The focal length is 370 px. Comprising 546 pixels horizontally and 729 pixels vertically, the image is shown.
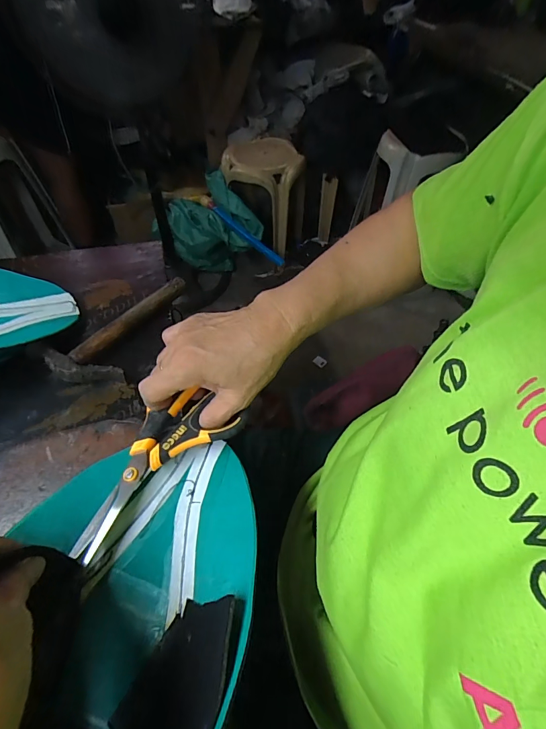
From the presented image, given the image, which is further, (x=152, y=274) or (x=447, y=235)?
(x=152, y=274)

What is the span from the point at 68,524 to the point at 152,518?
0.195 ft

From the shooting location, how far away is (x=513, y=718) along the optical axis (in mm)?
145

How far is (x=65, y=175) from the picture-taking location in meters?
1.440

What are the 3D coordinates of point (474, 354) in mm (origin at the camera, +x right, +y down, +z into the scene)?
(107, -5, 200)

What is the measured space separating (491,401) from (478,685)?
0.407 feet

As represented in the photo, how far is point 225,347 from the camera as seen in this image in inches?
11.20

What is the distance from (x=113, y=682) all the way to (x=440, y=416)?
258 millimetres

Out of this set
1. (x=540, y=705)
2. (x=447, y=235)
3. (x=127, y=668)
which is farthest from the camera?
(x=447, y=235)

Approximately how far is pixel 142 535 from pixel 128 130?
1924 mm

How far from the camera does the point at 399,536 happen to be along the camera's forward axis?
0.213 metres

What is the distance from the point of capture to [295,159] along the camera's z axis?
1.342m

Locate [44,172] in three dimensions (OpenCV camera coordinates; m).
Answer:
(-0.858, -0.719, 1.412)

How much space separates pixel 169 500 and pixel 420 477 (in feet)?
0.627

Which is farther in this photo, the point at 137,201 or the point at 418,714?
the point at 137,201

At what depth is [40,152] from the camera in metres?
1.333

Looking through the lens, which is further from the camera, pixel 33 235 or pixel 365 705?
pixel 33 235

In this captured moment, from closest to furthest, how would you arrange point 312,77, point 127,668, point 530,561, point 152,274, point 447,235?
point 530,561 < point 127,668 < point 447,235 < point 152,274 < point 312,77

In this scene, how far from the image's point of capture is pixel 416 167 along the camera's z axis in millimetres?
1182

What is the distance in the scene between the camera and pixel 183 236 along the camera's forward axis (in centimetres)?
146.9

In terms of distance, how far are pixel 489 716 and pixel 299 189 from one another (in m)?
1.680

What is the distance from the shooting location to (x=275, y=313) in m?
0.301

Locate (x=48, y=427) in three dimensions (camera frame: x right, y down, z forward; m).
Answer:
(-0.221, 0.062, 0.367)
